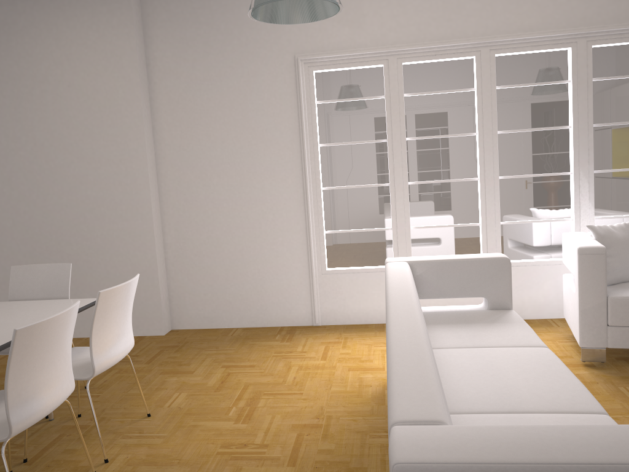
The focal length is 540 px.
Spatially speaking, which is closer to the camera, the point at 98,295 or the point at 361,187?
the point at 98,295

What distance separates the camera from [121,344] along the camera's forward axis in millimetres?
3161

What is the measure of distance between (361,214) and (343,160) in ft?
1.74

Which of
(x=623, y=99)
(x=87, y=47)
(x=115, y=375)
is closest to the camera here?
(x=115, y=375)

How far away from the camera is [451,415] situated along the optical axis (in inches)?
82.1

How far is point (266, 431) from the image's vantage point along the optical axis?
3.16 meters

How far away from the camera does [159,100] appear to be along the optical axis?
516cm

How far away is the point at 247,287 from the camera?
5254mm

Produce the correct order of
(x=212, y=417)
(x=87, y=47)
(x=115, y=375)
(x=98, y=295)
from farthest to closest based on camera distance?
(x=87, y=47) > (x=115, y=375) > (x=212, y=417) > (x=98, y=295)

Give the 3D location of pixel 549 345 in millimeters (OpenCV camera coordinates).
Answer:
(1836, 941, 4256)

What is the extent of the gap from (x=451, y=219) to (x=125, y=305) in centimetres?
303

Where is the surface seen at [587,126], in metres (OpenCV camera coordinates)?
(2.36, -0.85, 4.71)

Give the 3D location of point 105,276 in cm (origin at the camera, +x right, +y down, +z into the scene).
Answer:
(-200, 50, 523)

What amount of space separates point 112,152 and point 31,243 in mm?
1229

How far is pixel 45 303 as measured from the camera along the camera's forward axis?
362cm

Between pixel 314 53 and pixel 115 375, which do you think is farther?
pixel 314 53

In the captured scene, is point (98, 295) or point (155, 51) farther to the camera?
point (155, 51)

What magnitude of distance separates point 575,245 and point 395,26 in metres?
2.41

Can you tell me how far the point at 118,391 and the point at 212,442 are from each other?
3.90 feet

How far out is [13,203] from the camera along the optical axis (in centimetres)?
526

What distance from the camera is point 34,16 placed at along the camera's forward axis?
503cm

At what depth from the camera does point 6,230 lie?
209 inches

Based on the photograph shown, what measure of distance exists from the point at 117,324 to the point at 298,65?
9.46ft
